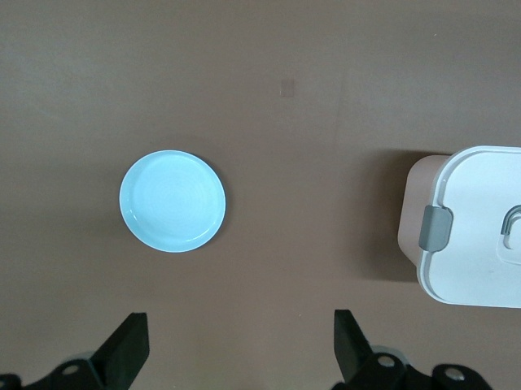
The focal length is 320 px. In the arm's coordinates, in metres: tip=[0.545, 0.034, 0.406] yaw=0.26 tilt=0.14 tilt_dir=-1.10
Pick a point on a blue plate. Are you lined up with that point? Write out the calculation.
Blue plate: at (172, 199)
Spot straight below the gripper: (250, 181)
Offset right in the image ≈ -0.140 m
Offset up in the image ≈ -0.029 m
Image right, in the arm's axes = (cos(yaw), sin(yaw)) = (cos(0.26), sin(0.26)) = (0.966, 0.257)
Image up, in the arm's axes = (-sin(yaw), cos(yaw)) = (-0.257, 0.966)
Move = offset right × image right + offset up × image up = -0.140 × (0.966, 0.257) + (-0.029) × (-0.257, 0.966) = (-0.128, -0.064) m
New position = tip + move = (0.545, 0.034) + (-0.128, -0.064) = (0.417, -0.030) m
Distance to move = √((-0.128)² + (-0.064)²) = 0.143 m
Lined up (within 0.02 m)? 0.143 ≥ 0.02, so no
